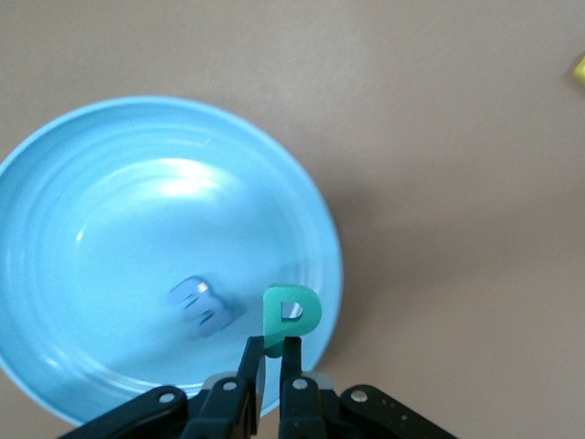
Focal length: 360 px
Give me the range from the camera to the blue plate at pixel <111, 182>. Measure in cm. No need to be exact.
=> 20 centimeters
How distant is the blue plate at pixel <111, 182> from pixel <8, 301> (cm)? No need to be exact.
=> 9 centimeters
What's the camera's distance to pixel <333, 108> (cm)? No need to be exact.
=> 21 centimeters
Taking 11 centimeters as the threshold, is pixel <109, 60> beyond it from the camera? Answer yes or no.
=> Yes
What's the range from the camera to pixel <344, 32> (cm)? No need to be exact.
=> 20 centimeters
